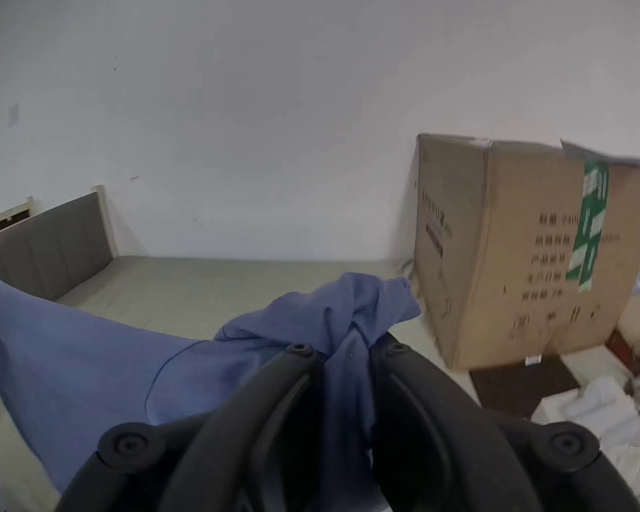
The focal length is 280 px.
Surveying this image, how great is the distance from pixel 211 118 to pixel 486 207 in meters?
1.024

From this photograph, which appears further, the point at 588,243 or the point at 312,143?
the point at 312,143

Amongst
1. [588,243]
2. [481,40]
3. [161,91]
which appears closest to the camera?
[588,243]

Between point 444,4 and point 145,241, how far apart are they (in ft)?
5.547

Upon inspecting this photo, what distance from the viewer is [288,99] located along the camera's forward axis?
0.936 m

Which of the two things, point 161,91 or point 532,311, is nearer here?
point 532,311

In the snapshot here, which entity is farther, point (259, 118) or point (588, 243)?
point (259, 118)

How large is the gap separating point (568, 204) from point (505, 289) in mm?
221

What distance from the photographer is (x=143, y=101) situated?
3.207ft

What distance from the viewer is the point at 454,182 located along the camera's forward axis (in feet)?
2.073

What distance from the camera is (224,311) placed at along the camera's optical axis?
89.5 centimetres

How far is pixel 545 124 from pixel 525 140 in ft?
0.434

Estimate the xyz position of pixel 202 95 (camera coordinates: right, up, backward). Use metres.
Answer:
(-0.487, 0.621, -0.953)

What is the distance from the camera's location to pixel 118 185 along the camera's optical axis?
115.7 cm

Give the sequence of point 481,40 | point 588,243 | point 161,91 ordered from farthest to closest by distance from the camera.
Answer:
point 161,91
point 481,40
point 588,243

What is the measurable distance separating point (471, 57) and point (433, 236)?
28.04 inches

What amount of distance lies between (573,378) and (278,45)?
140.8 cm

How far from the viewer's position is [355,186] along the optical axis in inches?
41.53

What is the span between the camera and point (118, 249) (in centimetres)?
130.9

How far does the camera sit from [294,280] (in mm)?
1070

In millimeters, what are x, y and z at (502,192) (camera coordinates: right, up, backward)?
(326, 106, -427)

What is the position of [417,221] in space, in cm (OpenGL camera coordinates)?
(38.9, 13.2, -108.3)

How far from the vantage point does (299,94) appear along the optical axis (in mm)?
925
